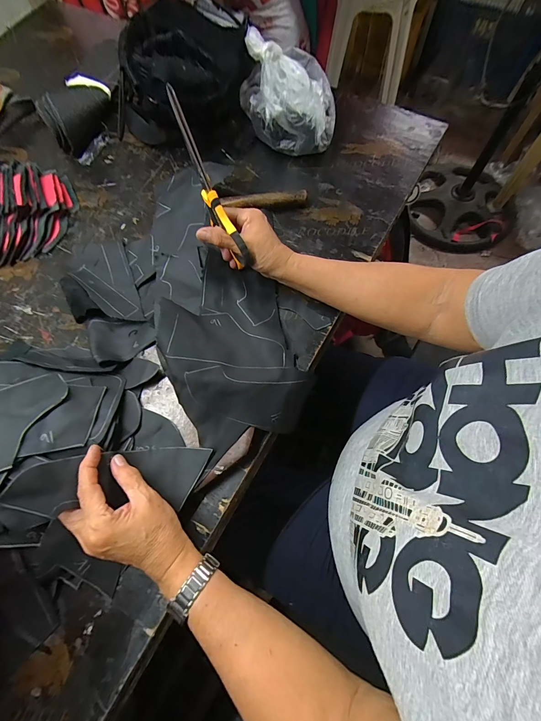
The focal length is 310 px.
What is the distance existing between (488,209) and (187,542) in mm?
1606

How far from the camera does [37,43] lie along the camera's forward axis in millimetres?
716

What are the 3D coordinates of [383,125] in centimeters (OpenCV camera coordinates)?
(20.0, -41.7, 55.5)

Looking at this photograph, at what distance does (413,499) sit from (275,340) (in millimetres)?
246

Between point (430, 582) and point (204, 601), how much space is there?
8.13 inches

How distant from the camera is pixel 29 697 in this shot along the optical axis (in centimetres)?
30.3

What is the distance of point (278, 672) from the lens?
254 millimetres

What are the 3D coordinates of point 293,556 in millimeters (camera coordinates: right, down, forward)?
(31, 266, 426)

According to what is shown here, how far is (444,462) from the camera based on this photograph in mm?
228

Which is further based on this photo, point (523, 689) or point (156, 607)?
point (156, 607)

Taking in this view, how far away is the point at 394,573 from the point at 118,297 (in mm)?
451

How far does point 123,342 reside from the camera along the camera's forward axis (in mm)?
423

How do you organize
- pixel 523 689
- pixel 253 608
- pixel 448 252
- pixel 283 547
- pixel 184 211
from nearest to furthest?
pixel 523 689 < pixel 253 608 < pixel 283 547 < pixel 184 211 < pixel 448 252

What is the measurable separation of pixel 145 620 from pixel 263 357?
0.31 meters

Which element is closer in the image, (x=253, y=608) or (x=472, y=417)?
(x=472, y=417)

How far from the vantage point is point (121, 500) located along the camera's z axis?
31.1 cm

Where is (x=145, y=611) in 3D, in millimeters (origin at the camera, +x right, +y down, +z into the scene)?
(-130, 261, 326)

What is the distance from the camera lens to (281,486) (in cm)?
49.5

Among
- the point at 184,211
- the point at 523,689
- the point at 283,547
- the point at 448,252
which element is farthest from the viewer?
the point at 448,252

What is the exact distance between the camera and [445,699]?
146mm

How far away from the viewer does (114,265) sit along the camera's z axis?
47.8cm

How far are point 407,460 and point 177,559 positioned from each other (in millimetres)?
232

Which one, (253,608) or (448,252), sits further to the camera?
(448,252)
